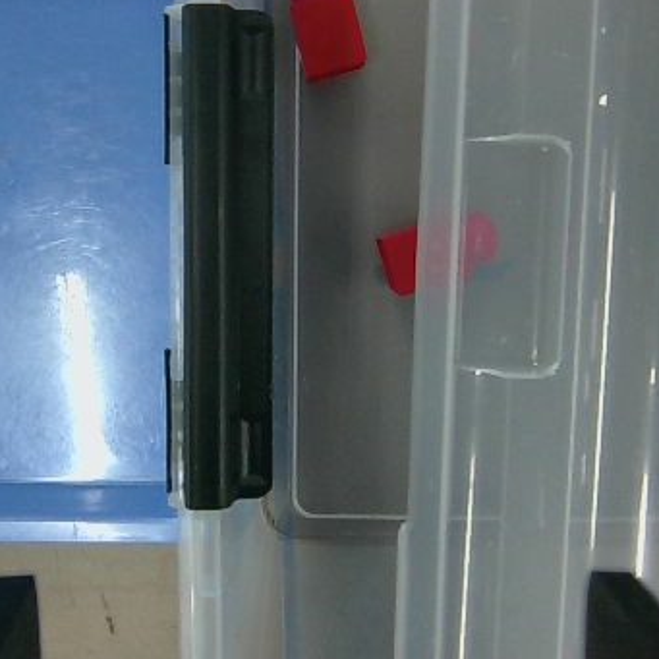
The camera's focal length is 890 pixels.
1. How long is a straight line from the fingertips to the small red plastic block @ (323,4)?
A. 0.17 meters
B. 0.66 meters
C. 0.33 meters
C
